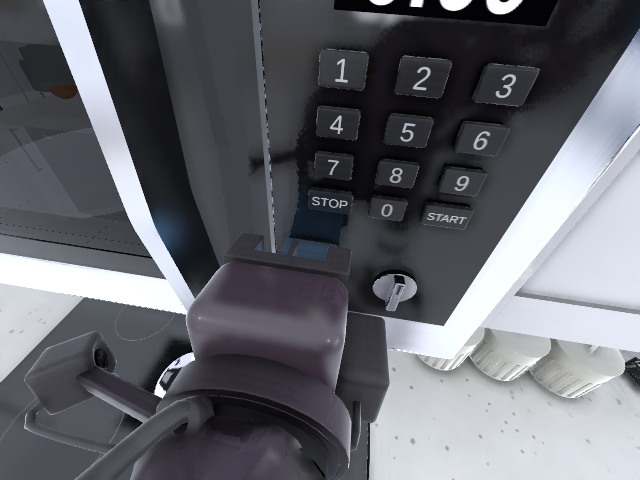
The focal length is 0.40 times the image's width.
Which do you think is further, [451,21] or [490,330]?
[490,330]

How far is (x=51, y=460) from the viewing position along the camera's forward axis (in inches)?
22.03

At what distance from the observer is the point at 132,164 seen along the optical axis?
0.111 m

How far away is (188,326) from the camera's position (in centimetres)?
8.8

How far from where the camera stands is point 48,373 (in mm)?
118

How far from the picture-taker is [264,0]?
0.384 feet

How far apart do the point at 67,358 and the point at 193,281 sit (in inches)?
2.56

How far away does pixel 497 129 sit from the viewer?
131 millimetres

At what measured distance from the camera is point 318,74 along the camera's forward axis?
132 millimetres

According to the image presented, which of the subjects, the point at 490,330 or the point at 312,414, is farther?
the point at 490,330

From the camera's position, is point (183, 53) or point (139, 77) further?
point (183, 53)

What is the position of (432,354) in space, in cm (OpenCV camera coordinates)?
(11.6, 11.8, 28.2)

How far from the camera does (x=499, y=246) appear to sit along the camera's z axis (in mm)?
183

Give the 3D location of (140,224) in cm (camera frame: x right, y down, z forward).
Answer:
(-8.5, -0.7, 12.9)

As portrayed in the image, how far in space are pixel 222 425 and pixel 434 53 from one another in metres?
0.159

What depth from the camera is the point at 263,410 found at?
0.081 meters

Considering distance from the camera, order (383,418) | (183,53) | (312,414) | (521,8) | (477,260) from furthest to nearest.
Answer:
(383,418)
(477,260)
(183,53)
(521,8)
(312,414)

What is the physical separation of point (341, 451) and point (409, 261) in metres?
0.139

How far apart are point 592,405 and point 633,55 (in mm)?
966

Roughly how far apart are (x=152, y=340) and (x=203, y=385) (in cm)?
83.8

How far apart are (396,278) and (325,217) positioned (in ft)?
0.228

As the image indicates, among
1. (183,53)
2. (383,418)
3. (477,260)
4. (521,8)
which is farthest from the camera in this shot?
(383,418)

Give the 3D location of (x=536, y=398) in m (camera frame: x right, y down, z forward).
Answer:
(0.562, 0.411, 0.710)
